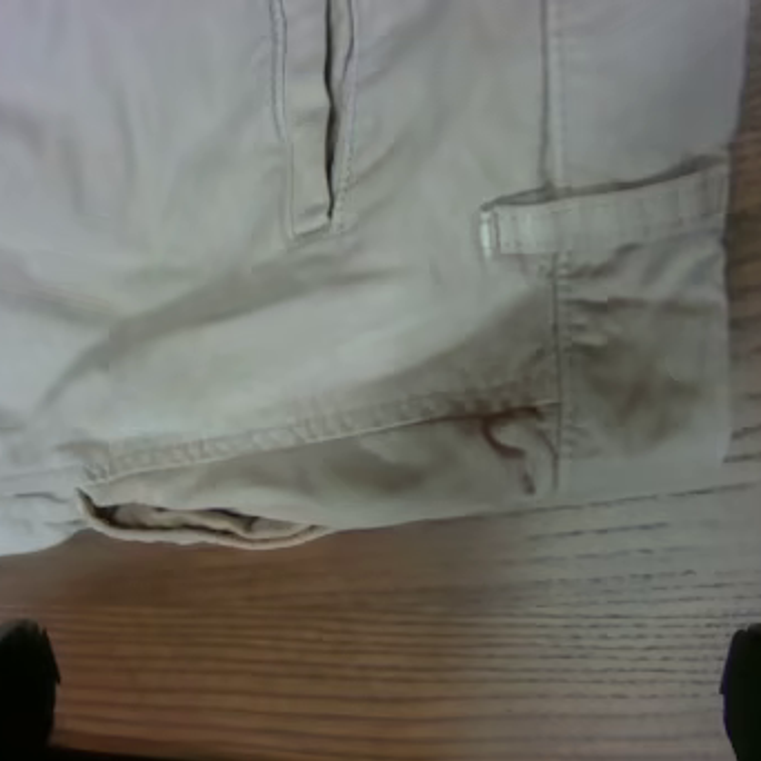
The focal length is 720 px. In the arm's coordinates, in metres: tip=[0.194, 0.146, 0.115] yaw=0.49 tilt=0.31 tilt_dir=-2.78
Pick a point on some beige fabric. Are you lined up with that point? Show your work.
Beige fabric: at (232, 270)
Spot straight below the gripper: (500, 408)
Offset right in the picture: about -0.088 m
Offset up in the picture: about 0.021 m
Picture right, in the arm's axes = (cos(yaw), sin(yaw)) = (cos(0.49), sin(0.49)) = (0.882, 0.471)
Picture up, in the arm's axes = (-sin(yaw), cos(yaw)) = (-0.471, 0.882)
Move = offset right * picture right + offset up * picture up = -0.088 * (0.882, 0.471) + 0.021 * (-0.471, 0.882) = (-0.088, -0.023) m
Goal = tip + move = (0.194, 0.146) + (-0.088, -0.023) = (0.106, 0.123) m
Length of the move = sqrt((-0.088)^2 + (-0.023)^2) = 0.091 m
Lined up (within 0.02 m)? 0.091 >= 0.02, so no
